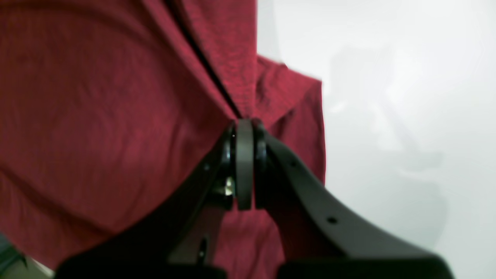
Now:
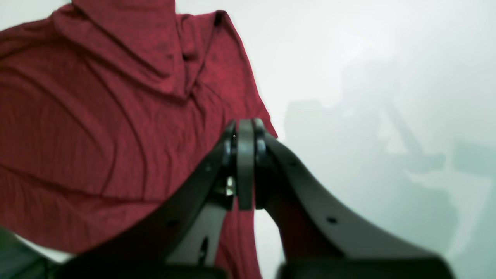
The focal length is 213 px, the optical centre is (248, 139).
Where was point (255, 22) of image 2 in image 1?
[344, 105]
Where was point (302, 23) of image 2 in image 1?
[399, 126]
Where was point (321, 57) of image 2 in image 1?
[407, 172]
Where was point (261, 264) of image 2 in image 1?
out of view
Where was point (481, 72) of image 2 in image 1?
out of view
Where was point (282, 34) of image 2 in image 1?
[371, 131]
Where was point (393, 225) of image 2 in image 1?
out of view
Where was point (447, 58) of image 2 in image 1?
out of view
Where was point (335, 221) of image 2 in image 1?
on the gripper
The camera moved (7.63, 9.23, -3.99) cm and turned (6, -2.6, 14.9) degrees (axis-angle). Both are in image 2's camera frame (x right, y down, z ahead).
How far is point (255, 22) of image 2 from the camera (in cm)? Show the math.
In image 1: (344, 105)
Lens distortion: small
Corrected for the turn = (344, 105) rotated by (-6, 2.6, -14.9) degrees = (345, 102)
Shift in x = 345 − 255 = 90 px
Pixels from centre = 345 − 248 = 97 px
Depth = (focal length × move right − pixels from centre × move ahead) ÷ shift = (213 × 7.63 − 97 × (-3.99)) ÷ 90 = (1625.19 − (-387.03)) ÷ 90 = 2012.22 ÷ 90 = 22.4 cm
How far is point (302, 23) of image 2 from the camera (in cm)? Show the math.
In image 1: (399, 126)
Lens distortion: small
Corrected for the turn = (399, 126) rotated by (-6, 2.6, -14.9) degrees = (406, 107)
Shift in x = 406 − 302 = 104 px
Pixels from centre = 406 − 248 = 158 px
Depth = (focal length × move right − pixels from centre × move ahead) ÷ shift = (213 × 7.63 − 158 × (-3.99)) ÷ 104 = (1625.19 − (-630.42)) ÷ 104 = 2255.61 ÷ 104 = 21.7 cm
